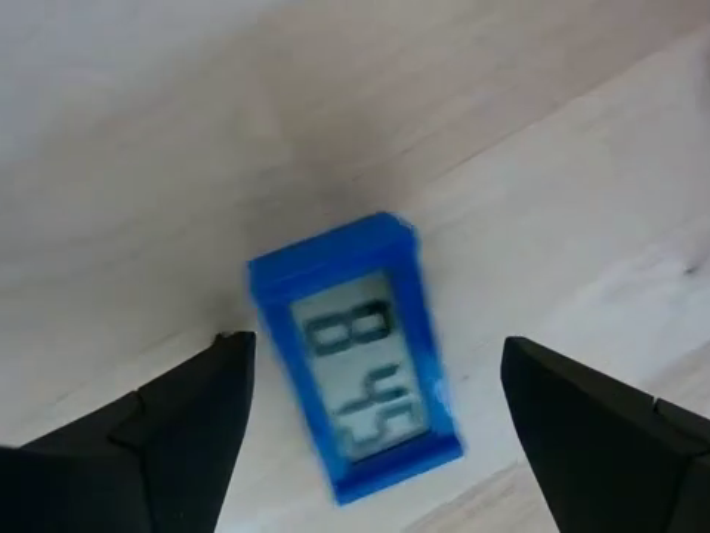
> What depth would a depth sensor at the camera report for the little blue clock?
(a) 6 in
(b) 4 in
(c) 13 in
(d) 9 in
b
> the little blue clock broader than 0.7 in
(a) Yes
(b) No
a
